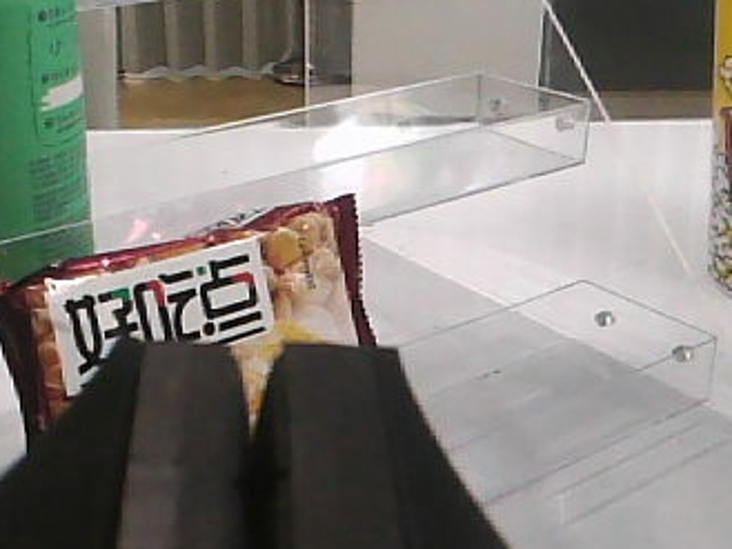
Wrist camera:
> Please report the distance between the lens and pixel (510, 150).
Approximately 51.1 cm
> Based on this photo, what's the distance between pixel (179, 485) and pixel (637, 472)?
Approximately 41.4 cm
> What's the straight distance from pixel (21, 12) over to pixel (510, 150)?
Approximately 24.8 cm
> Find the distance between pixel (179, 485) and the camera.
Approximately 8.9 cm
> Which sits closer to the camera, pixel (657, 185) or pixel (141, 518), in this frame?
Pixel (141, 518)
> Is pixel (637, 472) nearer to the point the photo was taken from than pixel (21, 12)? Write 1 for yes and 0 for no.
0
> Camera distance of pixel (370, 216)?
Approximately 46.2 cm
